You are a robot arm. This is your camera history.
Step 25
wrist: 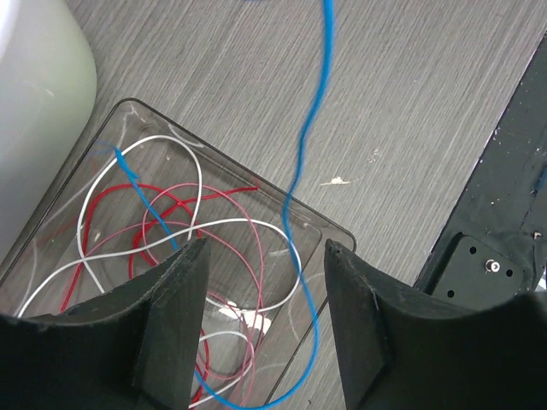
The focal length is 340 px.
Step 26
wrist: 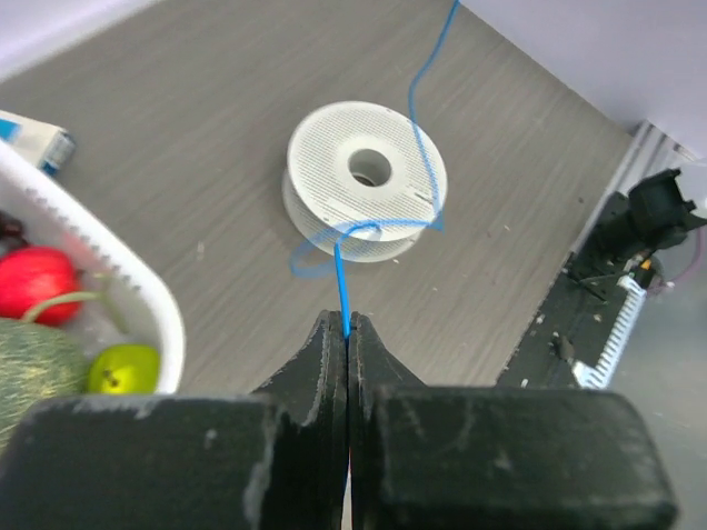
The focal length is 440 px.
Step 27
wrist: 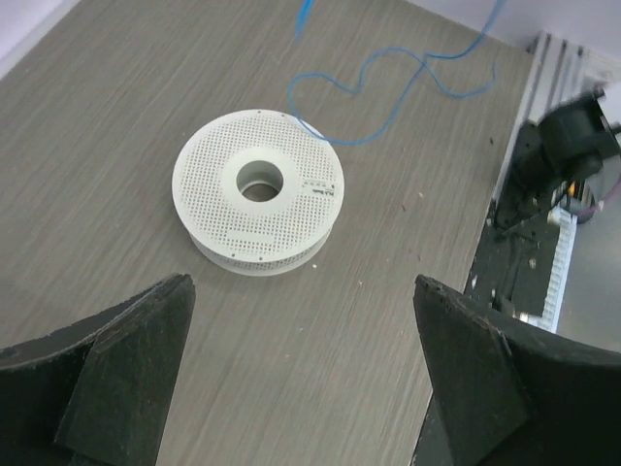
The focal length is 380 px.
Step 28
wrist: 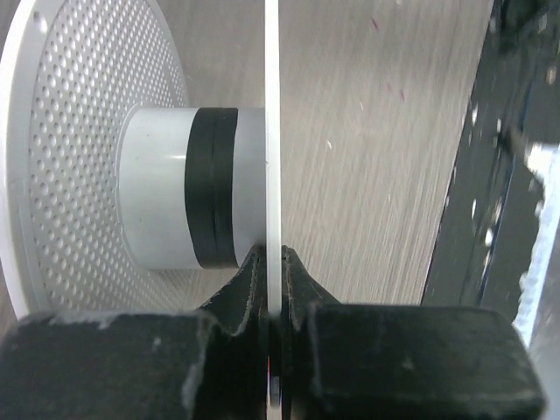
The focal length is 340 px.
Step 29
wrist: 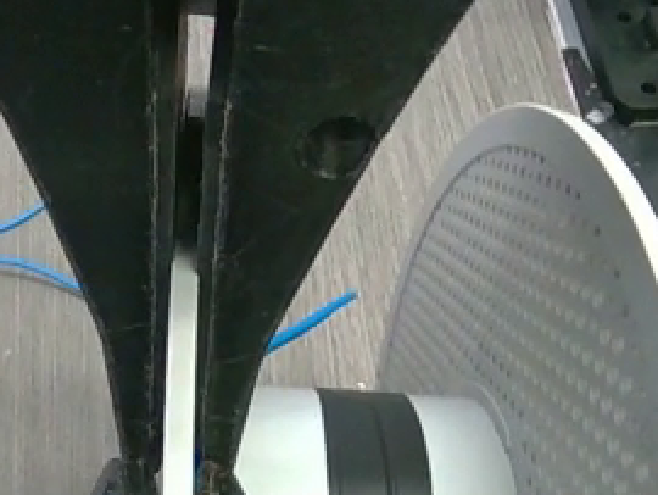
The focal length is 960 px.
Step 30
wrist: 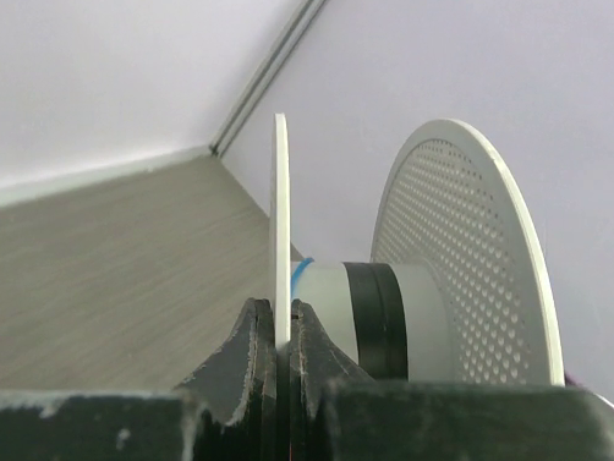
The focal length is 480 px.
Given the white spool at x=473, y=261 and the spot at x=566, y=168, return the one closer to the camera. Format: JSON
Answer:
{"estimate": "white spool at x=473, y=261"}
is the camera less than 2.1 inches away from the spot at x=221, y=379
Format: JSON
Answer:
{"estimate": false}
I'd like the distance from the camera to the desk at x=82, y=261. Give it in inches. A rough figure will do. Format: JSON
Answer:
{"estimate_in": 26}
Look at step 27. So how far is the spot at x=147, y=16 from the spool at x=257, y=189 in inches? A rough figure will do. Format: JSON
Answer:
{"estimate_in": 14}
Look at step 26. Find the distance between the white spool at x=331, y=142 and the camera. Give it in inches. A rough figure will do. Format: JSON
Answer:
{"estimate_in": 21}
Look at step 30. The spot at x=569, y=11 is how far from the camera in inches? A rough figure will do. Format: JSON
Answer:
{"estimate_in": 27}
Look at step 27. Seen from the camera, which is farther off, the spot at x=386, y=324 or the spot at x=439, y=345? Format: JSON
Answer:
{"estimate": "spot at x=386, y=324"}
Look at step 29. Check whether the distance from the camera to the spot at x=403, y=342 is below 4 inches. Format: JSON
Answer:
{"estimate": false}
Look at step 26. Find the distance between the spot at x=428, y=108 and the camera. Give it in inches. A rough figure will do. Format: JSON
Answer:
{"estimate_in": 27}
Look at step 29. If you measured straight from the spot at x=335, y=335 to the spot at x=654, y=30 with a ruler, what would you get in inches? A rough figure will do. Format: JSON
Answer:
{"estimate_in": 8}
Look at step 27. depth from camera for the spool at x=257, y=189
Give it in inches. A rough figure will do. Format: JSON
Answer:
{"estimate_in": 20}
